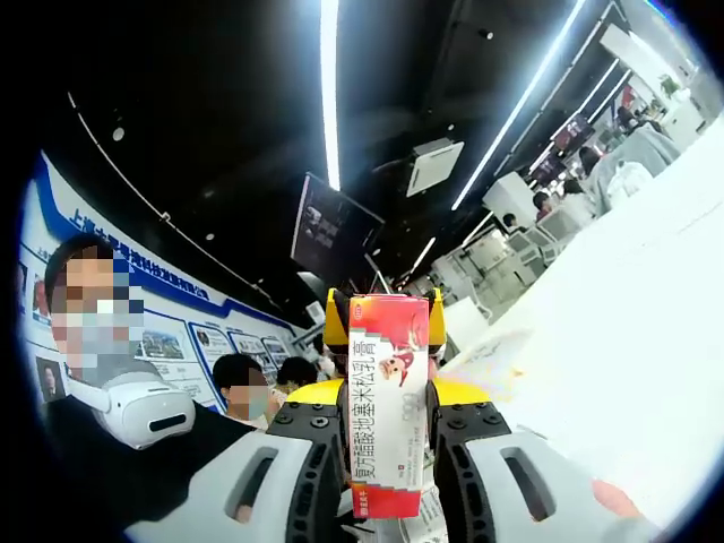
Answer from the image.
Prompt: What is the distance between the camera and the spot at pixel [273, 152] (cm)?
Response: The depth is 189.4 centimeters.

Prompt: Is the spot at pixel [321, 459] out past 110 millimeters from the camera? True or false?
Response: False

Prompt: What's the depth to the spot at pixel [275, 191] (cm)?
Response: 234.8 centimeters, roughly.

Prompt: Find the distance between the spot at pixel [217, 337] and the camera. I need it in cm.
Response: It's about 193.0 centimeters away.

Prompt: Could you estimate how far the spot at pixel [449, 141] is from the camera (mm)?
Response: Roughly 3154 millimeters.

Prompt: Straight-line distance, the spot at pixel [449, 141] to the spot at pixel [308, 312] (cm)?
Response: Around 444.7 centimeters.

